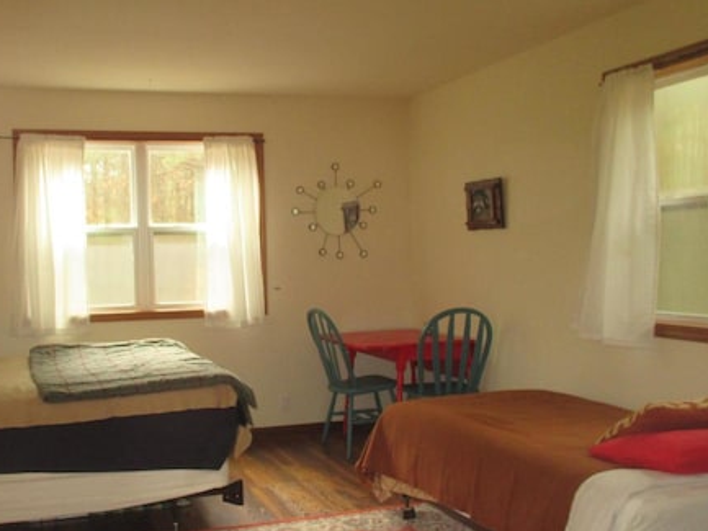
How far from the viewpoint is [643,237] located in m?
3.83

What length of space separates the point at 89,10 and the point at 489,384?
3168 millimetres

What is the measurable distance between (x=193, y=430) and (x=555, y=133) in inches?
98.0

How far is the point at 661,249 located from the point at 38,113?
12.3ft

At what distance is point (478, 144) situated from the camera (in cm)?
526

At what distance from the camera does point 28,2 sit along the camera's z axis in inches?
136

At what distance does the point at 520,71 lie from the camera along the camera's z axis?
4.82 m

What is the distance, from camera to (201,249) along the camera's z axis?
5.55 meters

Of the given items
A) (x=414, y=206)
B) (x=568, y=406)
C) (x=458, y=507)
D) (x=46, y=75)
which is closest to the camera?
(x=458, y=507)

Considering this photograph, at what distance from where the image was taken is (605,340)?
3929mm

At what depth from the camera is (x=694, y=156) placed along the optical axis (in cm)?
380

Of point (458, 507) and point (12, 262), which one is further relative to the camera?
point (12, 262)

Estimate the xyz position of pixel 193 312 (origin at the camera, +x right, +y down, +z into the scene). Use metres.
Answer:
(-1.08, 0.32, 5.51)

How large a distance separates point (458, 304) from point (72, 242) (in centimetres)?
253

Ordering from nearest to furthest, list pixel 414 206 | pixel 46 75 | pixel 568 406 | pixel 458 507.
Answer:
pixel 458 507
pixel 568 406
pixel 46 75
pixel 414 206

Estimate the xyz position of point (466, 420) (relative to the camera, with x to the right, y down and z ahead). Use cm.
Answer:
(48, 66, 353)

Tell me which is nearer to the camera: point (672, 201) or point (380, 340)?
point (672, 201)

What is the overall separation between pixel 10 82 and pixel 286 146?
1836 mm

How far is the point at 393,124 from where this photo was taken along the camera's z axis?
6072 mm

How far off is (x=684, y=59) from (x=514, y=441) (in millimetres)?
1833

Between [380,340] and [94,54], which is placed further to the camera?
[380,340]

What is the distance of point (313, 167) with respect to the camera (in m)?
5.84

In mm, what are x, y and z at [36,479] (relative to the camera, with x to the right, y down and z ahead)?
(-1334, 901, 3365)
